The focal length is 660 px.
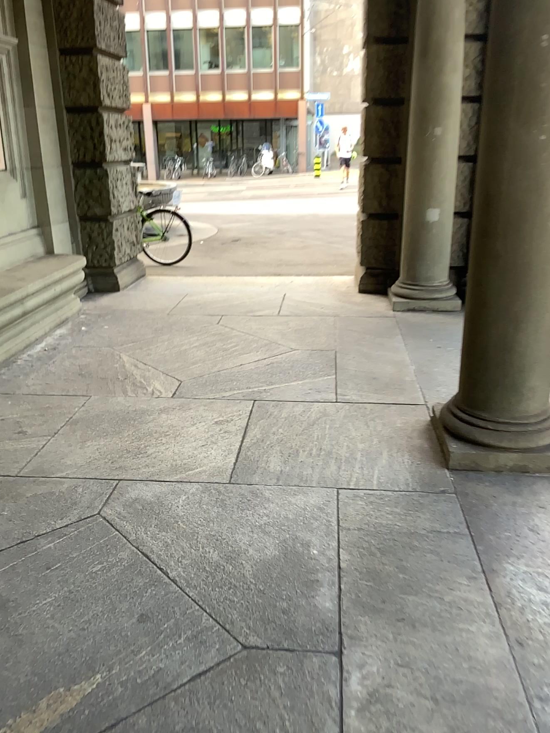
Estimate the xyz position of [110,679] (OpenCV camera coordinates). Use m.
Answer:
(-0.47, 0.90, 1.91)

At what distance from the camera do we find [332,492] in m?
2.91

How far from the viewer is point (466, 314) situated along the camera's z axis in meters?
3.13

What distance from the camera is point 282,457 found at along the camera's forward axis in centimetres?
323

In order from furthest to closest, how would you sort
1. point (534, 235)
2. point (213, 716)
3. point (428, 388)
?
point (428, 388)
point (534, 235)
point (213, 716)

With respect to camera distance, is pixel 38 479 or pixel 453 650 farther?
pixel 38 479

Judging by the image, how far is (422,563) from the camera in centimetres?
242

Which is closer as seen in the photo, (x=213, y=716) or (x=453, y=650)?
(x=213, y=716)

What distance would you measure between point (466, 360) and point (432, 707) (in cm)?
172

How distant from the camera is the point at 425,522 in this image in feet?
8.77

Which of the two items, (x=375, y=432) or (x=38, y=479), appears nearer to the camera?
(x=38, y=479)

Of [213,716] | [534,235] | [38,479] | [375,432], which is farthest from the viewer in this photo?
[375,432]

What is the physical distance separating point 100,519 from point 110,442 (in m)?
0.75

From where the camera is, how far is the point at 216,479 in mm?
3029

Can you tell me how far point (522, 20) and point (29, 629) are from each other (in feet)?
9.40

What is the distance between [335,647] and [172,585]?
2.01 ft

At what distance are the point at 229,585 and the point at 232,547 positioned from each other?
0.22m

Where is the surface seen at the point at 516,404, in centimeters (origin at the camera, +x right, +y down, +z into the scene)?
(110, 17, 304)

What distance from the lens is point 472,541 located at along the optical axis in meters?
2.55

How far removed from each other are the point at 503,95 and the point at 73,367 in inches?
123

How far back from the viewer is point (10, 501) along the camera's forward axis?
2.84 meters

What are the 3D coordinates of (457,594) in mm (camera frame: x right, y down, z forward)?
(611, 768, 2257)

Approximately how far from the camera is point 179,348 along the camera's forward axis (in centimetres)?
485
